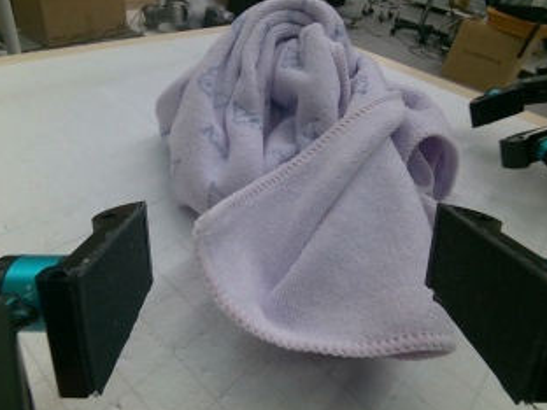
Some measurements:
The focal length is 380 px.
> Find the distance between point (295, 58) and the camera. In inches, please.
roughly 7.4 in
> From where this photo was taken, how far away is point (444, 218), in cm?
roughly 9.5 cm
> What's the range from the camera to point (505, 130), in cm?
roughly 38.7 cm
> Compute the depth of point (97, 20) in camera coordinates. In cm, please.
roughly 211.2 cm
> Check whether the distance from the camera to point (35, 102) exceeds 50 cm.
no
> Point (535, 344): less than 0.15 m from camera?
yes
